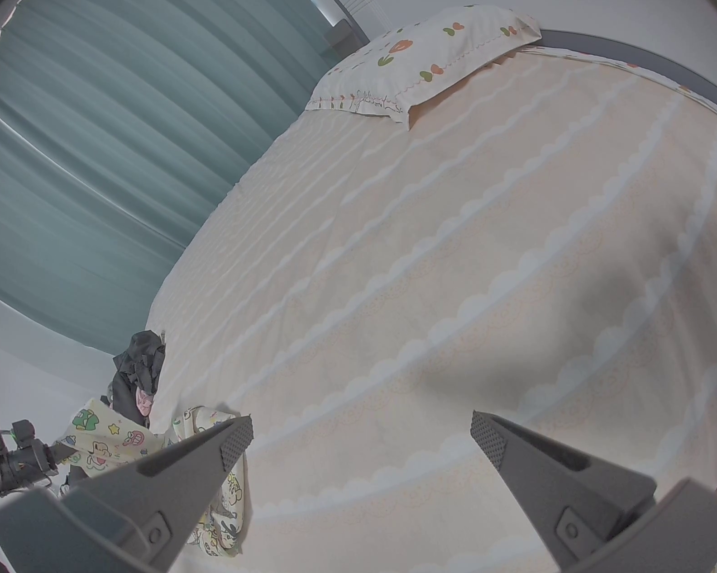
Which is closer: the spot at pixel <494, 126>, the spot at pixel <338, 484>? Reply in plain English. The closer one is the spot at pixel <338, 484>.
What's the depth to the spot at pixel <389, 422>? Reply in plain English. The depth is 15.8 cm.
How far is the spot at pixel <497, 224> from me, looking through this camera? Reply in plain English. 18.1 cm.
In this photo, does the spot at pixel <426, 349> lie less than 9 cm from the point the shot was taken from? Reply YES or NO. NO.
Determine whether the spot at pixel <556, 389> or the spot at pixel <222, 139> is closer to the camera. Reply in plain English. The spot at pixel <556, 389> sits closer.
